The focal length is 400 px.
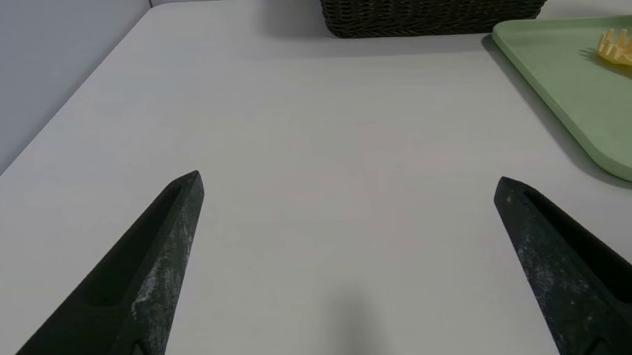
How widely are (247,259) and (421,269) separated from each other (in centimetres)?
9.5

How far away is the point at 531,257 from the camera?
0.337 ft

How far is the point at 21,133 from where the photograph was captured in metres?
0.322

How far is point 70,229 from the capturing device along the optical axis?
0.241 meters

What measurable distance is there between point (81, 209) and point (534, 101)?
0.352 meters

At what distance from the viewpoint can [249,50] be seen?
17.22 inches

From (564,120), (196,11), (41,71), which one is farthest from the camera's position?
(196,11)

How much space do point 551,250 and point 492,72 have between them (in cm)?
31.8

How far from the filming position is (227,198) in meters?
0.256

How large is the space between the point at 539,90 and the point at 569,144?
0.213ft

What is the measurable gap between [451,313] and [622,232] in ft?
0.388

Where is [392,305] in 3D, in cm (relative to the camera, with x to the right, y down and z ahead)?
(3.8, 6.3, 19.1)

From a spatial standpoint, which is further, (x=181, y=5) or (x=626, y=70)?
(x=181, y=5)

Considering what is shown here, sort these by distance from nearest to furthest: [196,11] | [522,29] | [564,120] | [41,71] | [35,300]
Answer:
[35,300]
[564,120]
[41,71]
[522,29]
[196,11]

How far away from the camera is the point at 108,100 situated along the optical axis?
0.367 meters

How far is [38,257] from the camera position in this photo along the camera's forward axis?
22.5 cm

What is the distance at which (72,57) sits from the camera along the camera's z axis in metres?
0.397

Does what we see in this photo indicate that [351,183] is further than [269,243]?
Yes

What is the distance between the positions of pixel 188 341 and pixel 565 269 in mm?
160

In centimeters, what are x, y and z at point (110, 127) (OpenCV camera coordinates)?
(-17.1, -4.1, 32.9)

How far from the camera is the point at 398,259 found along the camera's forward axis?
0.695 feet

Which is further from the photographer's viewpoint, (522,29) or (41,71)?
(522,29)

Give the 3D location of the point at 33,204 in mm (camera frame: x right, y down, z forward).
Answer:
(-188, 18, 261)
